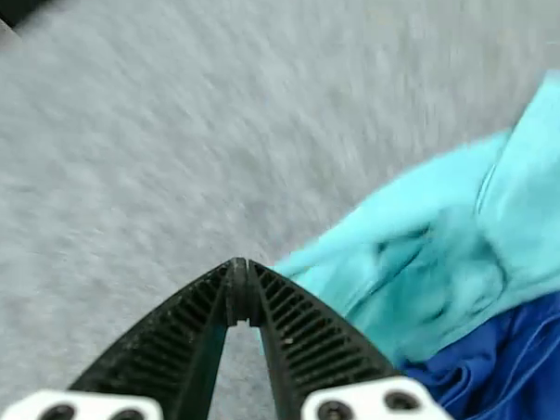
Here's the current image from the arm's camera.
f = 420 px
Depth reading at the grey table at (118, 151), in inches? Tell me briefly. Estimated at 11 inches.
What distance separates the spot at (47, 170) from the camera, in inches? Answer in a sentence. It's 11 inches away.
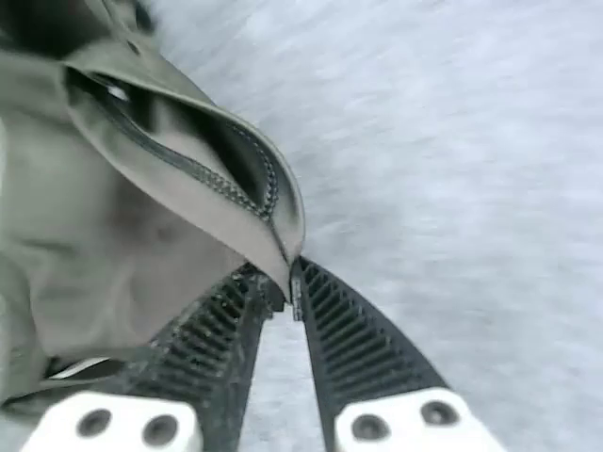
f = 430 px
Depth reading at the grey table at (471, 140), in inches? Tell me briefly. Estimated at 12 inches.
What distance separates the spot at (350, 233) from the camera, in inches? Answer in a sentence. It's 11 inches away.
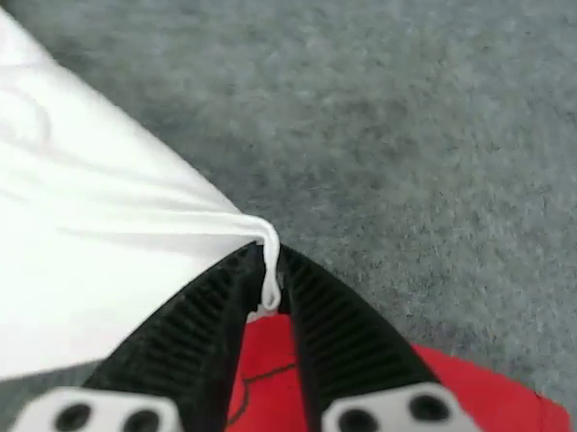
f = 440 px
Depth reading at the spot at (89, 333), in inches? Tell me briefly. Estimated at 6 inches.
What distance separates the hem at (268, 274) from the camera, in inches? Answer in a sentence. It's 5 inches away.
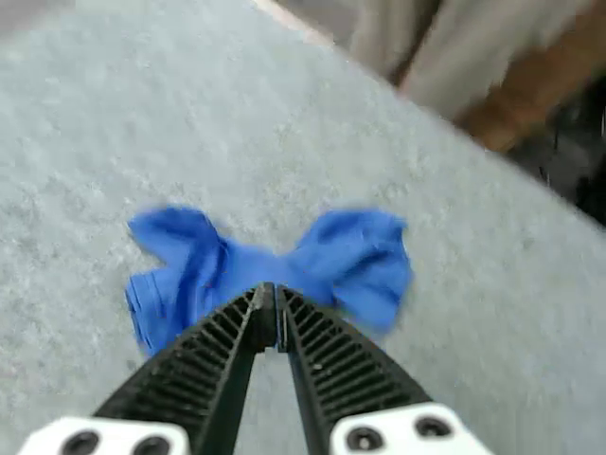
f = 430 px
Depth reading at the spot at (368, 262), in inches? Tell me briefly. Estimated at 14 inches.
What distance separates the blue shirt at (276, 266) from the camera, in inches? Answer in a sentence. It's 13 inches away.
